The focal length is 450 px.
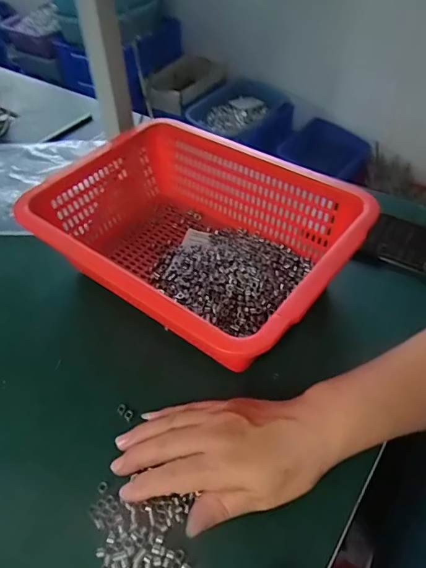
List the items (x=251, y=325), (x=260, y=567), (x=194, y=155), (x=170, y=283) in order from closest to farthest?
(x=260, y=567), (x=251, y=325), (x=170, y=283), (x=194, y=155)

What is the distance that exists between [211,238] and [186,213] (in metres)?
0.064

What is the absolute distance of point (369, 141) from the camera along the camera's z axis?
6.387 ft

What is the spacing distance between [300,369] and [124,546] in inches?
13.16

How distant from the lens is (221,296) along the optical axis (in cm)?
44.5

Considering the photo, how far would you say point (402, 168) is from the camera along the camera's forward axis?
6.161 ft

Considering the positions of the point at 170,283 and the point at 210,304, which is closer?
the point at 210,304

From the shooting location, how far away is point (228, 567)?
313mm

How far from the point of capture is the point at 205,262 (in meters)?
0.492

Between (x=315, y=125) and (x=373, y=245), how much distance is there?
147.6 cm

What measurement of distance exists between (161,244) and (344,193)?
220mm

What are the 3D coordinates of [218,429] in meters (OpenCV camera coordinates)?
(0.004, 0.110, 0.338)

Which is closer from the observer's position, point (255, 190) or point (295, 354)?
point (255, 190)

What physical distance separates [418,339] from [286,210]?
0.675 feet

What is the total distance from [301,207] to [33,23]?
2.009 m

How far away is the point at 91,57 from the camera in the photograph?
0.534 m

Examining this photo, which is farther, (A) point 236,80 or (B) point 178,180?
(A) point 236,80

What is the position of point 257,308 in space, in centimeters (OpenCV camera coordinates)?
(4.3, 2.4, 43.0)

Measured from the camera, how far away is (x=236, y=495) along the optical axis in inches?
12.54

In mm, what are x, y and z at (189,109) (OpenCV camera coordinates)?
(-102, -745, 1897)

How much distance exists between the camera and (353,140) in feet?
6.214

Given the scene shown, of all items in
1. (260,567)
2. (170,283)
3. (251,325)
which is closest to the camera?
(260,567)

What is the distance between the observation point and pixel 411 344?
0.351 meters
